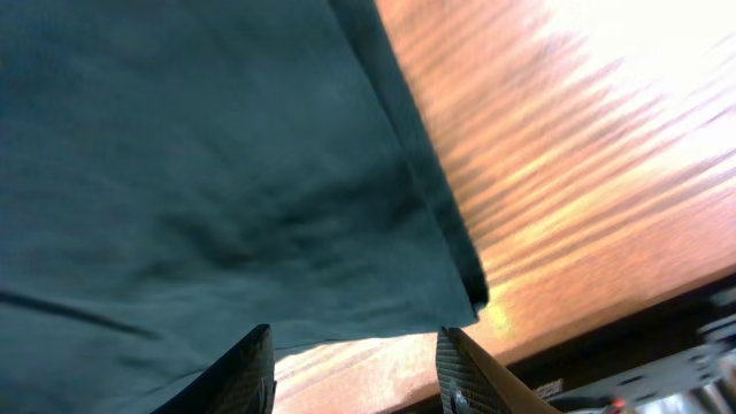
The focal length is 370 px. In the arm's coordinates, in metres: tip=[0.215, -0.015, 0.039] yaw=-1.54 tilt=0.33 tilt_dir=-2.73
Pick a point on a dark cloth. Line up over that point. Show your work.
Dark cloth: pixel (228, 202)
Where the gripper would land: (346, 202)
Error right in the picture ≈ -0.041 m
Error up in the picture ≈ 0.003 m
Picture right, in the arm's axes = (cos(yaw), sin(yaw)) = (cos(-1.54), sin(-1.54)) = (0.031, -1.000)
Picture up, in the arm's axes = (-sin(yaw), cos(yaw)) = (1.000, 0.031)
Move = error right × picture right + error up × picture up = -0.041 × (0.031, -1.000) + 0.003 × (1.000, 0.031) = (0.002, 0.041) m
Target = tip + move = (0.215, -0.015) + (0.002, 0.041) = (0.217, 0.026) m
Distance to move = √(0.002² + 0.041²) = 0.041 m
Already lined up (within 0.02 m)? 0.041 ≥ 0.02, so no
